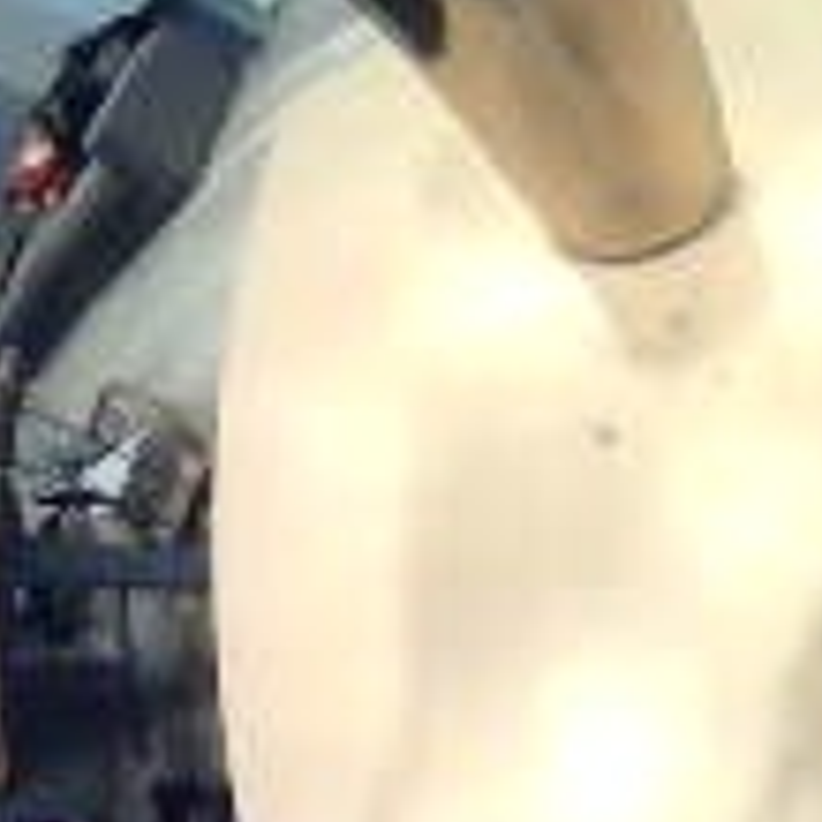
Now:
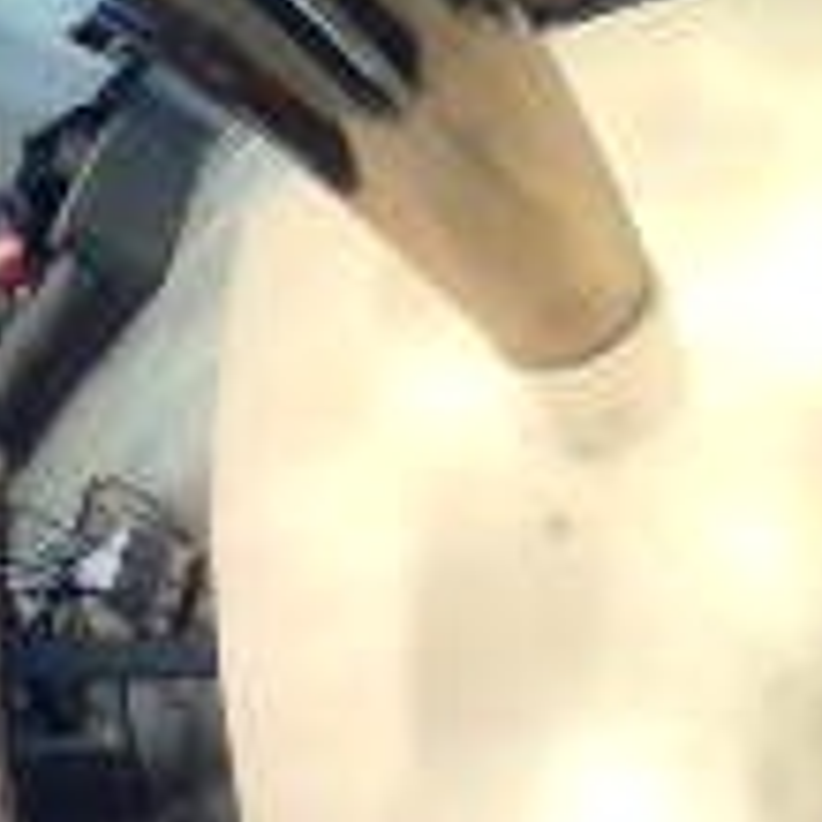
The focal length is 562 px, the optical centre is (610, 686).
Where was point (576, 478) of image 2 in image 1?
[630, 384]
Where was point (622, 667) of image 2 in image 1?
[657, 600]
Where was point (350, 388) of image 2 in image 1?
[385, 283]
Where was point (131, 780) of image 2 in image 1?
[125, 691]
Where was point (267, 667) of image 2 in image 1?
[269, 574]
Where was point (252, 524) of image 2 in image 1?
[266, 421]
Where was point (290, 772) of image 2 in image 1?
[284, 688]
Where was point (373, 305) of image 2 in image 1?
[417, 200]
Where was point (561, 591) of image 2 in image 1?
[598, 512]
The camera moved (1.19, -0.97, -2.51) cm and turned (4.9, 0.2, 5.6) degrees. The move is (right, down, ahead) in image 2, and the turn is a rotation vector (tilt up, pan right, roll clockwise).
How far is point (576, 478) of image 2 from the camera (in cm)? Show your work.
Match in image 1: (630, 384)
Lens distortion: too large to triangulate
Estimated depth ≈ 29.4 cm
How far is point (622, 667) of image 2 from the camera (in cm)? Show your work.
Match in image 1: (657, 600)
Lens distortion: small
Without the rotation = (657, 600) rotated by (-4.9, -0.2, -5.6) degrees = (648, 645)
Parallax in x = 648 - 622 = 26 px
Pixels from centre = 648 - 610 = 38 px
Depth = (focal length × move right - pixels from centre × move ahead) / parallax = (562 × 1.19 - 38 × (-2.51)) / 26 = (668.78 - (-95.38)) / 26 = 764.16 / 26 = 29.4 cm
